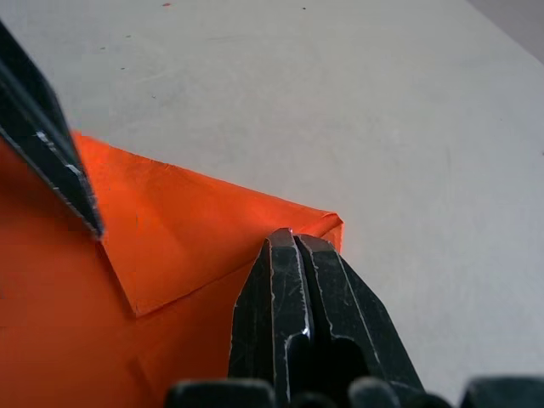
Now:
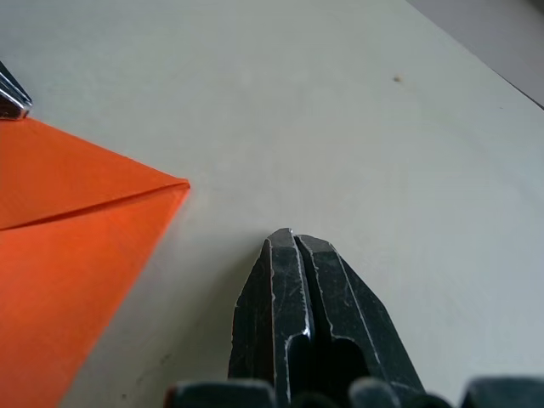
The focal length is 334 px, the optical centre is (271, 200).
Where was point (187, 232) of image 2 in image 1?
hidden
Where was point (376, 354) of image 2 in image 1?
on the gripper
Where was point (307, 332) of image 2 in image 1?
on the gripper
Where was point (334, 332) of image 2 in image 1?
on the gripper
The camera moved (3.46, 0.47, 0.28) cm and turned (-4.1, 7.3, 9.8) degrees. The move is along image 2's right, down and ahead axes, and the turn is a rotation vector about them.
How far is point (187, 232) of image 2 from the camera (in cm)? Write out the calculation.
Match in image 1: hidden, so can't triangulate
Estimated depth ≈ 9.9 cm
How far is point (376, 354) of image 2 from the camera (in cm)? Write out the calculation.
Match in image 1: it moves with the camera, so can't triangulate
Estimated depth ≈ 5.6 cm
